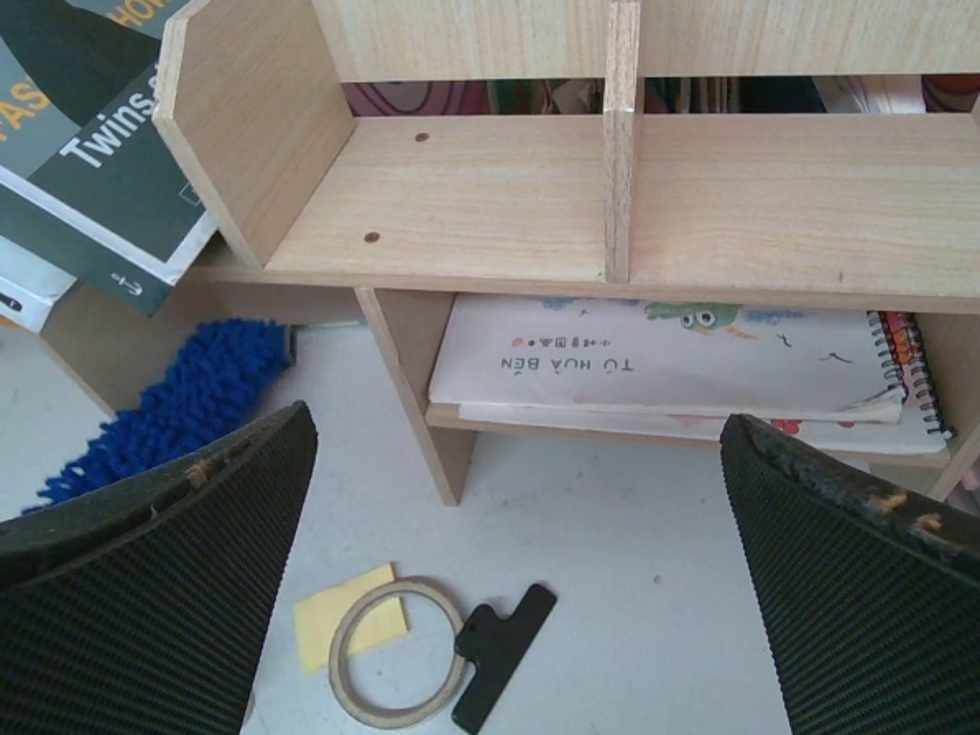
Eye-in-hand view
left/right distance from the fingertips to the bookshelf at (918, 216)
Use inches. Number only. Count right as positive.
7

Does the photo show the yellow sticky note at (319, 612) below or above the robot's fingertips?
below

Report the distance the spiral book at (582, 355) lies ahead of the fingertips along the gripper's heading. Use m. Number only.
0.18

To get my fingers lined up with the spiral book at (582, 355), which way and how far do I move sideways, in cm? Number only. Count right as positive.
4

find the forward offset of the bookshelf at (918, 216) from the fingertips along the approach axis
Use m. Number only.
0.17

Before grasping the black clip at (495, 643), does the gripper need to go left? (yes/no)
yes

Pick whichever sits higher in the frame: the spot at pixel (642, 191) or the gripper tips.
the spot at pixel (642, 191)

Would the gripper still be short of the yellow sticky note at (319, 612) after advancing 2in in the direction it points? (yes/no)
yes

